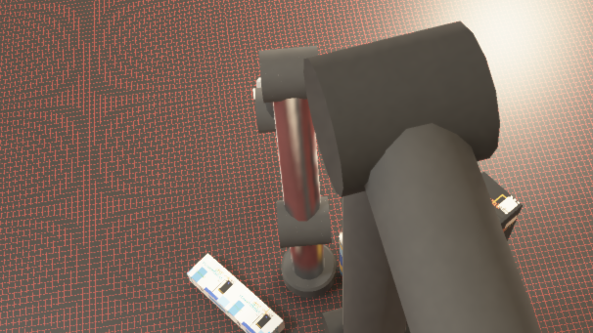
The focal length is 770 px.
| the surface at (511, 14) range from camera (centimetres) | 154 |
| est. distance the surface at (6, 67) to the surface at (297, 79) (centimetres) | 83 |
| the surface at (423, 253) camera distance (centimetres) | 51 |
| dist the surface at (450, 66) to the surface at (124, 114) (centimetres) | 102 |
